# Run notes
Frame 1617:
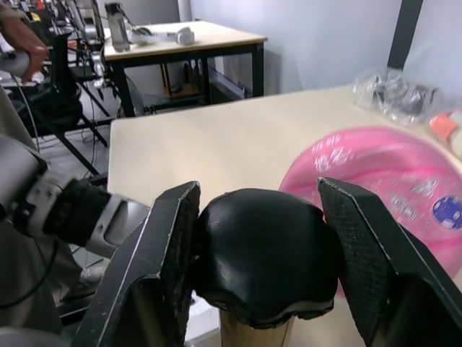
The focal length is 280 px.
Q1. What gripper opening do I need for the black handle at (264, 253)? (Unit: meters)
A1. 0.041 meters

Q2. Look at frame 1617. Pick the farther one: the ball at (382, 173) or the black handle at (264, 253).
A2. the ball

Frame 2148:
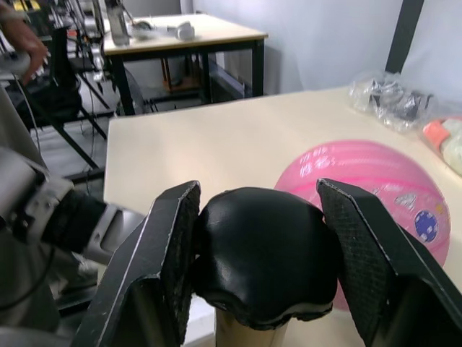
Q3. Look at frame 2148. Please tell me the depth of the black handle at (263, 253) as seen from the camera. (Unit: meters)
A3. 0.072 meters

